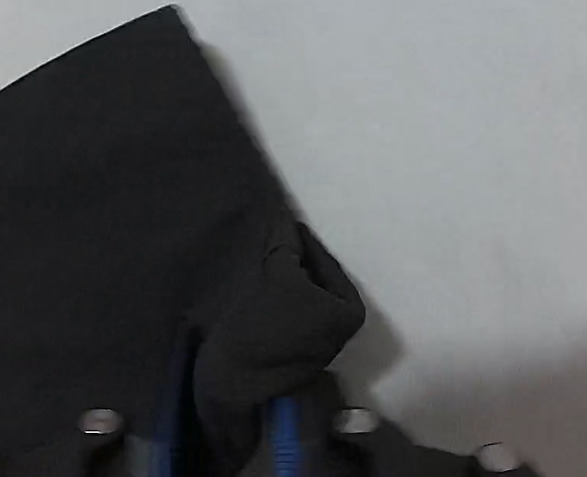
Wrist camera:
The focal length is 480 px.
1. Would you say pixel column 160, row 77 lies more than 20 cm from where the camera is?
Nope
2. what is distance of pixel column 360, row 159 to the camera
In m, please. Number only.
0.156
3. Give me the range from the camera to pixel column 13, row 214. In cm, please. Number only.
13.0
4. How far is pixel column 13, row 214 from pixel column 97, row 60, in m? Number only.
0.063
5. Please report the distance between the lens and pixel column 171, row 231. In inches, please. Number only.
5.1
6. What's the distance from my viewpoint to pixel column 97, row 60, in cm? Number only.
15.0
